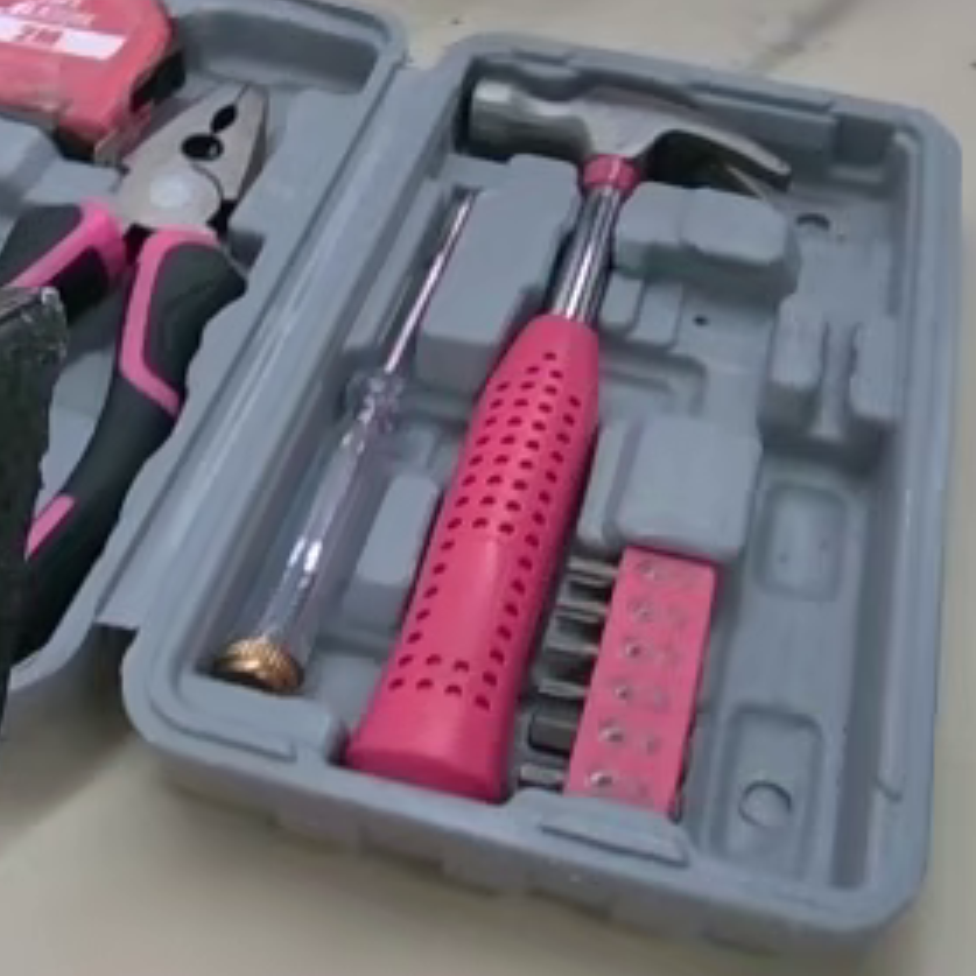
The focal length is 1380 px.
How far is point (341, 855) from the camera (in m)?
0.206
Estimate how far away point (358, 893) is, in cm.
20.2
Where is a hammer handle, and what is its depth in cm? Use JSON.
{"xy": [435, 729], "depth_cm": 19.8}
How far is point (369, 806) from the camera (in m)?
0.190
